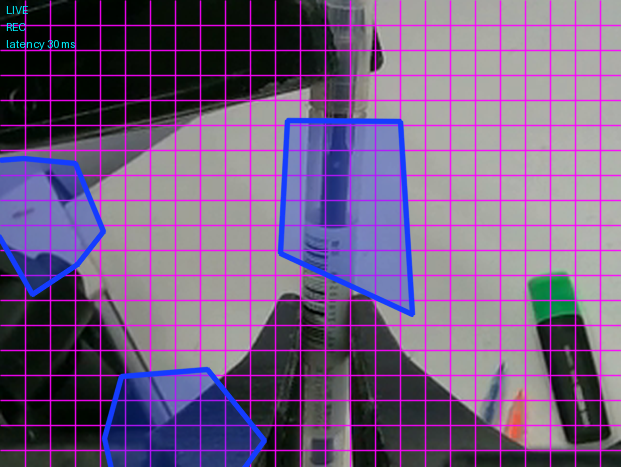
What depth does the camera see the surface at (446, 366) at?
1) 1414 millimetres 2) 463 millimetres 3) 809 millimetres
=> 2) 463 millimetres
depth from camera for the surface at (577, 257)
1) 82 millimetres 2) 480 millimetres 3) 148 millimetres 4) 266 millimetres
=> 2) 480 millimetres
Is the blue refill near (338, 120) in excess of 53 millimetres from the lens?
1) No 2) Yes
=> 2) Yes
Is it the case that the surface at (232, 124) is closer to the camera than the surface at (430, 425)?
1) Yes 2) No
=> 2) No
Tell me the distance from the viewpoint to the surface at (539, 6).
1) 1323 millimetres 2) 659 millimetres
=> 2) 659 millimetres
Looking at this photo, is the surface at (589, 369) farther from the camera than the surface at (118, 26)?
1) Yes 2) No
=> 1) Yes
